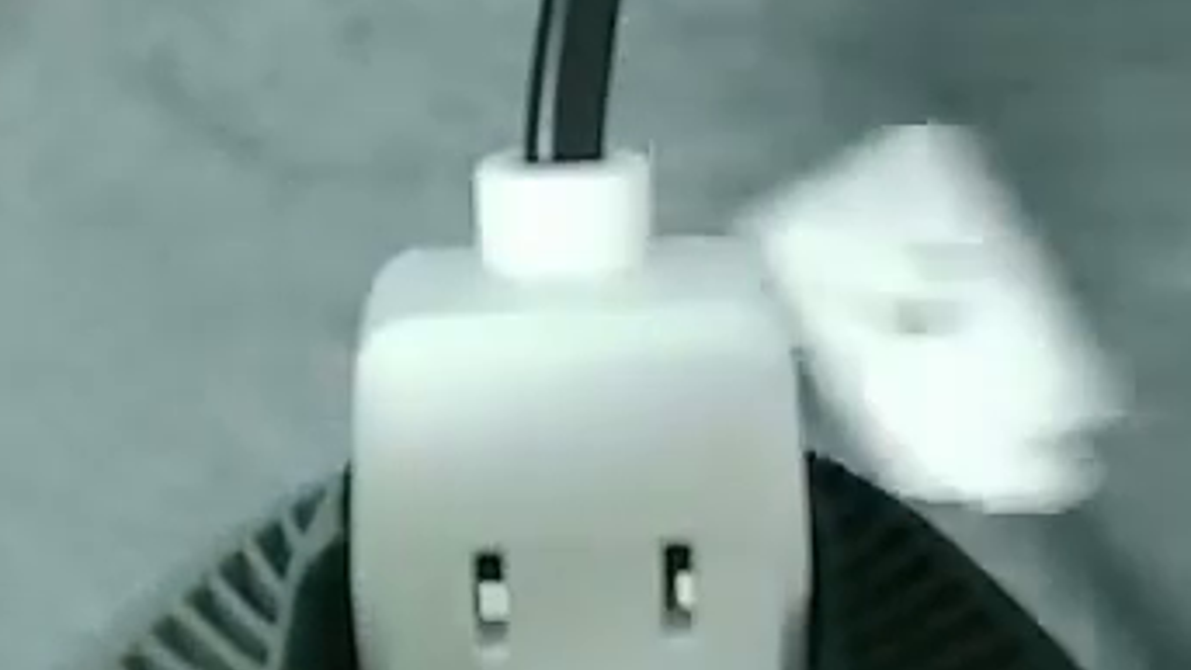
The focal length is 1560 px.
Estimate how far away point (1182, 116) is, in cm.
24.3
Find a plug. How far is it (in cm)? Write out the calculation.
Position in the image: (581, 505)
Endpoints: (352, 569), (807, 569)
Span in the image = 807 - 352 = 455 px
True span ≈ 3.2 cm
Depth = focal length × true span / span in the image = 1560 × 3.2 / 455 = 11.0 cm
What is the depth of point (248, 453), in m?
0.249
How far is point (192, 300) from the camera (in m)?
0.248
